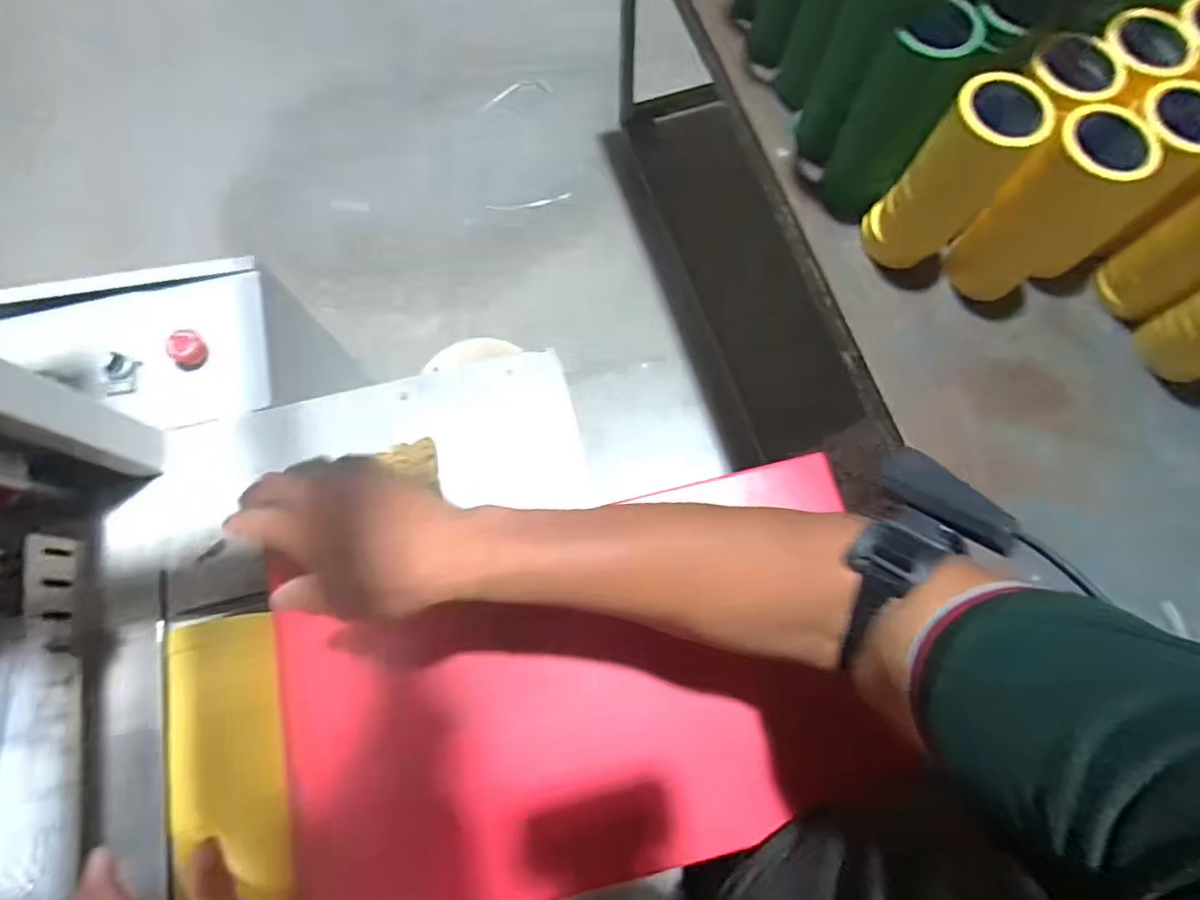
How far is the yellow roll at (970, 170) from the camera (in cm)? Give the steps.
Endpoints: (1031, 80), (871, 259)
Real span: about 29.4 cm
Apparent span = sqrt((1031 - 871)^2 + (259 - 80)^2) = 240 px
Focal length: about 600 px
Distance from the camera = focal length * real span / apparent span = 600 * 29.4 / 240 = 73.5 cm
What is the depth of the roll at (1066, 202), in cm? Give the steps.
Endpoints: (1140, 119), (968, 299)
Real span: about 30.9 cm
Apparent span = sqrt((1140 - 968)^2 + (299 - 119)^2) = 249 px
Distance from the camera = focal length * real span / apparent span = 600 * 30.9 / 249 = 74.5 cm
